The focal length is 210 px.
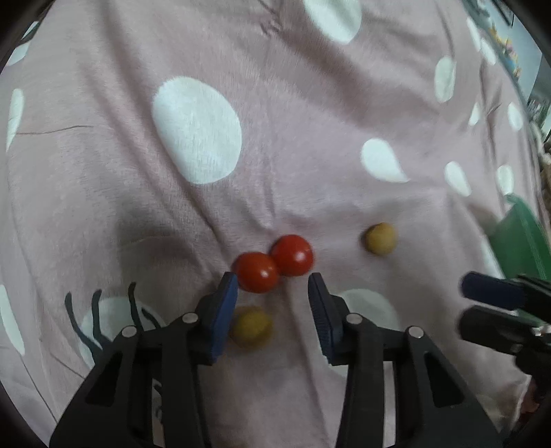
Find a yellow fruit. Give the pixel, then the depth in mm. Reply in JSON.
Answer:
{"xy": [250, 326], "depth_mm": 114}

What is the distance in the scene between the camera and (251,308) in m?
0.124

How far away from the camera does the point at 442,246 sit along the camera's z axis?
6.70 inches

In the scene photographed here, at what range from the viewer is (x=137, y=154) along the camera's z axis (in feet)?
0.328

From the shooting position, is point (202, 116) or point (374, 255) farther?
point (374, 255)

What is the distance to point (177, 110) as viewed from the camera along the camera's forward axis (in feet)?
0.332

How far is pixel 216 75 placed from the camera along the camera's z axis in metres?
0.117

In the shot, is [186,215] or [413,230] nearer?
[186,215]

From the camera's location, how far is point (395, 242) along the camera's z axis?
160mm

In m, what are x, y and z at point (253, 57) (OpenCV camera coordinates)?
(-0.018, -0.134, 0.128)

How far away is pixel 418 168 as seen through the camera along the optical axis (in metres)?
0.238

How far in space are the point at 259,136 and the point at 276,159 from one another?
0.021 metres

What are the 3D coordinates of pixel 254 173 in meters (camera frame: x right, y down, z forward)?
(-0.014, -0.035, 0.139)

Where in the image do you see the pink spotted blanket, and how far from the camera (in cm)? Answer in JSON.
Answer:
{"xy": [310, 121], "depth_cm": 16.9}

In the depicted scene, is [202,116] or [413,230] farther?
[413,230]

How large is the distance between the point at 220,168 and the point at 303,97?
0.343ft

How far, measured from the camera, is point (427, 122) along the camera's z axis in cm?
21.1

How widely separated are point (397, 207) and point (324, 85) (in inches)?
5.18

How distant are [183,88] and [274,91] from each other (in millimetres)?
78
